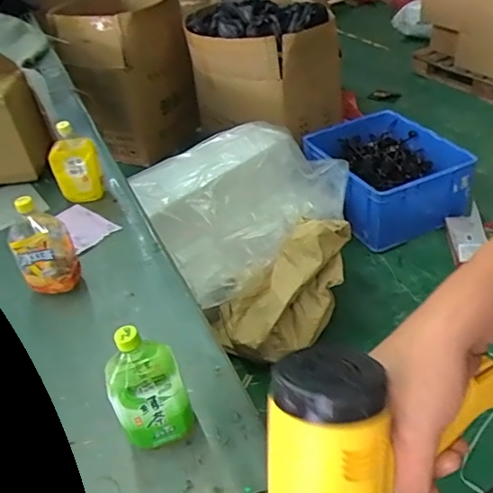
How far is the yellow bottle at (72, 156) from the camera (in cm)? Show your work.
Edges: (63, 120), (84, 203)
Actual span ≈ 21.8 cm
Apparent span = sqrt((84 - 63)^2 + (203 - 120)^2) = 86 px
Focal length ≈ 520 px
Depth = focal length * actual span / apparent span = 520 * 21.8 / 86 = 131.8 cm
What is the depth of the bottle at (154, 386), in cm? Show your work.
Edges: (122, 325), (164, 445)
Actual span ≈ 17.7 cm
Apparent span = sqrt((164 - 122)^2 + (445 - 325)^2) = 127 px
Depth = focal length * actual span / apparent span = 520 * 17.7 / 127 = 72.5 cm
